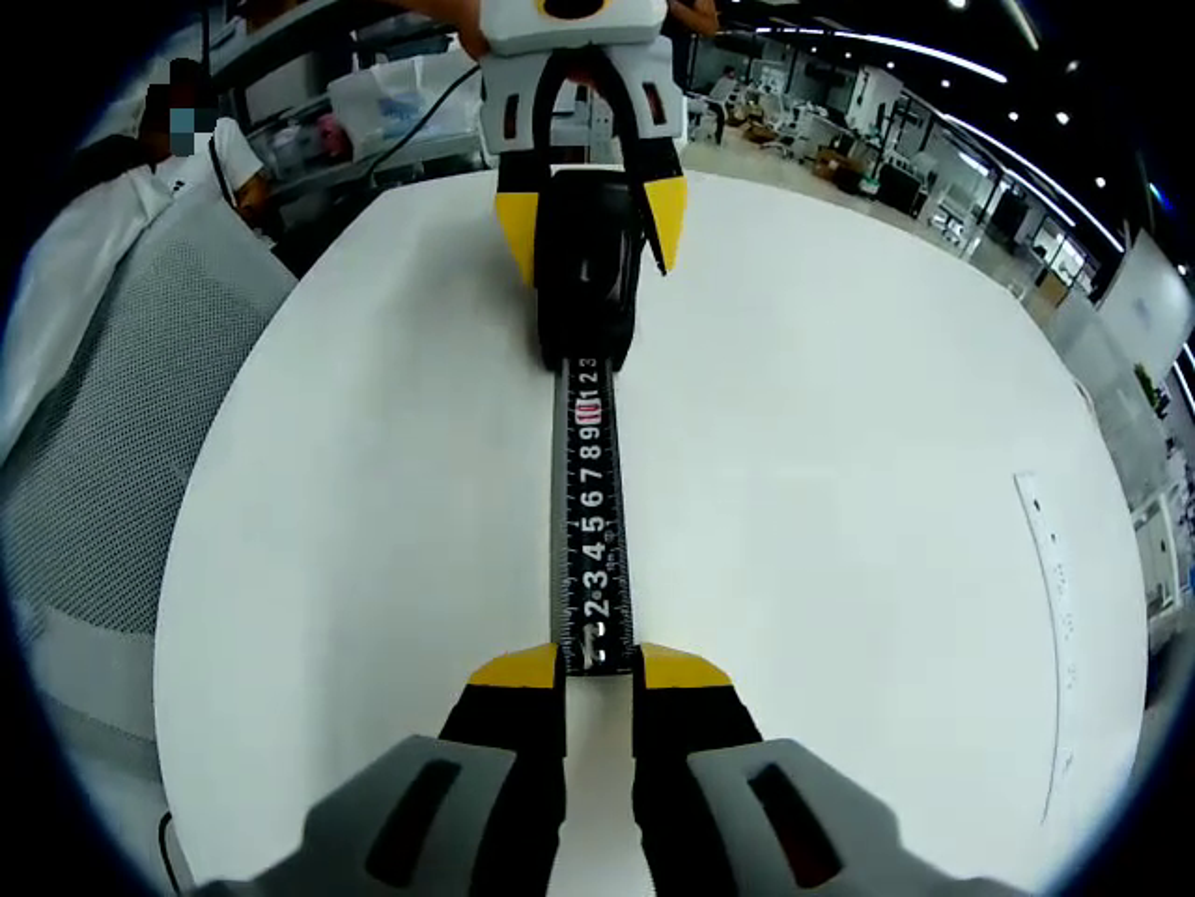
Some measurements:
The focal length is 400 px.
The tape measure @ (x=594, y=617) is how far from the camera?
roughly 0.121 m
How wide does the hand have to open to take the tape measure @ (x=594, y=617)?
roughly 0.023 m
